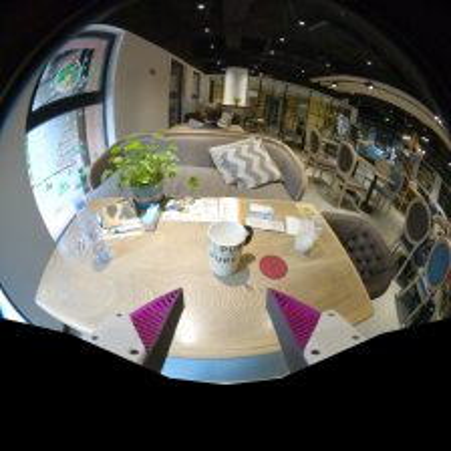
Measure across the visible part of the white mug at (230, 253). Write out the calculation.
Real span ≈ 13.1 cm
Endpoints: (230, 222), (230, 272)
Span in the image = 272 − 222 = 50 px
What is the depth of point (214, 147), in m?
1.453
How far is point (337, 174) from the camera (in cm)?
222.2
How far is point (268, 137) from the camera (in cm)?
150.4
